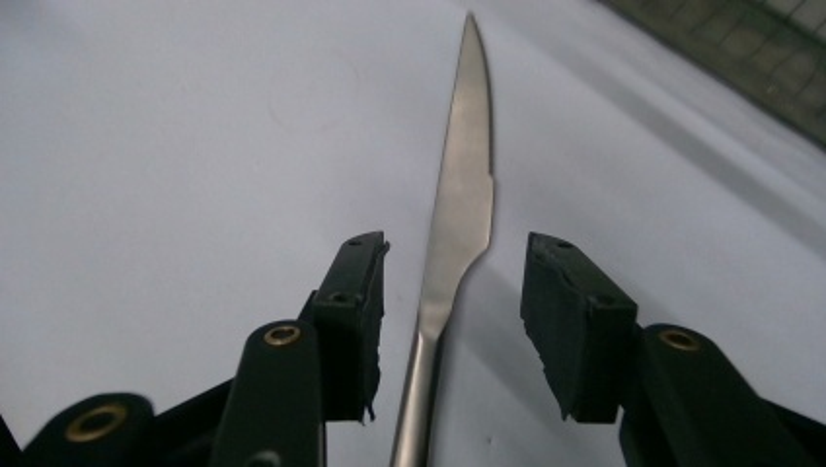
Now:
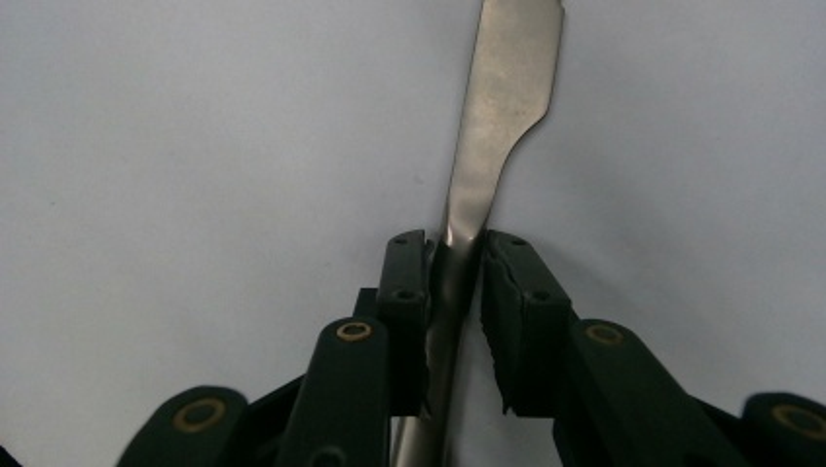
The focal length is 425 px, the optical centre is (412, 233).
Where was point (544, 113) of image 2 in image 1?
[487, 247]
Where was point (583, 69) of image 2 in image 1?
[512, 215]
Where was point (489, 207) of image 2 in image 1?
[452, 315]
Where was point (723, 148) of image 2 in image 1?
[623, 265]
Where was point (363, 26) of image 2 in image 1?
[362, 196]
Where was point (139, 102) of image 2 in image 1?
[213, 250]
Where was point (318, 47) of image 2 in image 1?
[333, 211]
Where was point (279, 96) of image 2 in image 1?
[305, 243]
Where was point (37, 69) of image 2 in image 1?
[154, 233]
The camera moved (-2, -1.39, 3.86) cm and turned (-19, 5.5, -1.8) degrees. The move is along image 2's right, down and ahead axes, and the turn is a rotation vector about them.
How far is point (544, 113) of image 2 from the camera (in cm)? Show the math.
Match in image 1: (487, 247)
Lens distortion: small
With the camera's turn undone = (487, 247) rotated by (19, -5.5, 1.8) degrees = (449, 105)
Disparity in x = 449 - 544 = -95 px
Pixels from centre = 449 - 412 = 37 px
Depth = (focal length * move right - pixels from centre * move ahead) / disparity = (425 * (-2) - 37 * 3.86) / (-95) = (-850 - 142.82) / (-95) = -992.82 / (-95) = 10.5 cm
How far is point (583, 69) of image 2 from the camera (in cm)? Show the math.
Match in image 1: (512, 215)
Lens distortion: small
With the camera's turn undone = (512, 215) rotated by (19, -5.5, 1.8) degrees = (478, 71)
Disparity in x = 478 - 583 = -105 px
Pixels from centre = 478 - 412 = 66 px
Depth = (focal length * move right - pixels from centre * move ahead) / disparity = (425 * (-2) - 66 * 3.86) / (-105) = (-850 - 254.76) / (-105) = -1104.76 / (-105) = 10.5 cm
